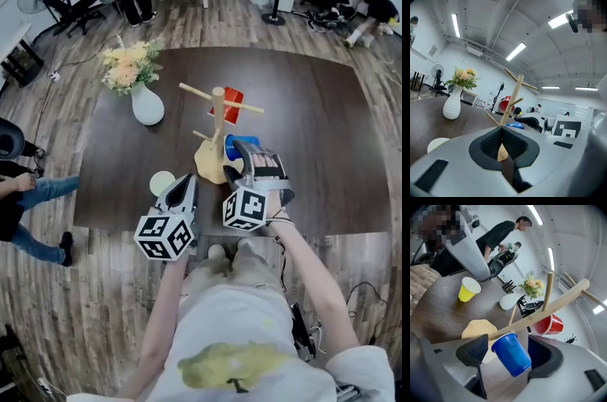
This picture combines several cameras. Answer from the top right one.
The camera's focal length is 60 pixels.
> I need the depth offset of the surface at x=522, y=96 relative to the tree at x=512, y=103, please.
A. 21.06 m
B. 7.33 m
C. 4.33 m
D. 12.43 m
C.
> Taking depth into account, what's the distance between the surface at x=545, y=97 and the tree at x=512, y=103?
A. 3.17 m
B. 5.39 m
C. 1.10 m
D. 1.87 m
B.
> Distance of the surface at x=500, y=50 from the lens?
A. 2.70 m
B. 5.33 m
A.
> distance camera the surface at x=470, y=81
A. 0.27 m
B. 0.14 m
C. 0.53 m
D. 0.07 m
A.
